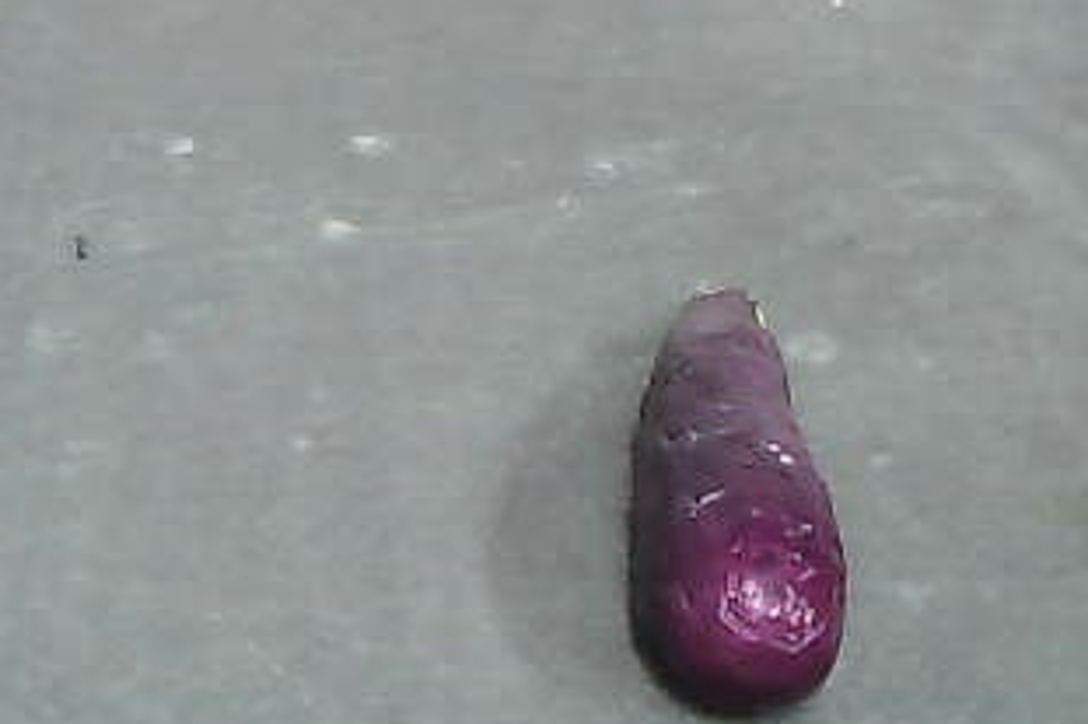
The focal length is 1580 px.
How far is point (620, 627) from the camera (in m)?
0.331
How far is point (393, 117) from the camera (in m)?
0.560
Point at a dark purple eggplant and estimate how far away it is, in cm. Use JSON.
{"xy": [732, 526], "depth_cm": 29.9}
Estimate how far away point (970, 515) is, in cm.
36.9
